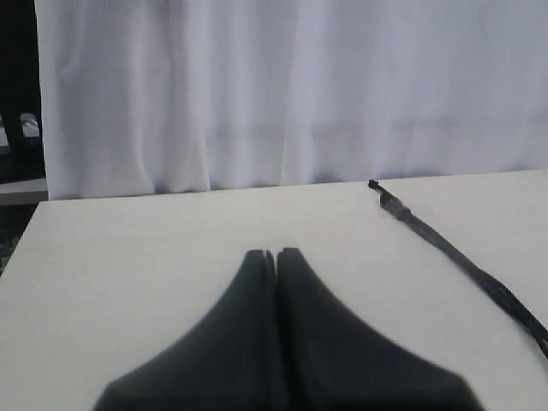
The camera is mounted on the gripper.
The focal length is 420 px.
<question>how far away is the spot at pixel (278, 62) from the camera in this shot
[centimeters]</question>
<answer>approximately 66.6 centimeters</answer>
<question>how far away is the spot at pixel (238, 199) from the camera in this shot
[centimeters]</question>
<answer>approximately 72.8 centimeters</answer>
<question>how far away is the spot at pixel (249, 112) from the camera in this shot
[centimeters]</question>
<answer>approximately 69.6 centimeters</answer>
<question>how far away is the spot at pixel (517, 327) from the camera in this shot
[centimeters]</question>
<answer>approximately 49.3 centimeters</answer>
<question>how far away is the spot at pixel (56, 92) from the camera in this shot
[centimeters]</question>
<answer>approximately 61.1 centimeters</answer>
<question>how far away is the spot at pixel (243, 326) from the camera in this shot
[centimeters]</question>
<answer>approximately 7.6 centimeters</answer>
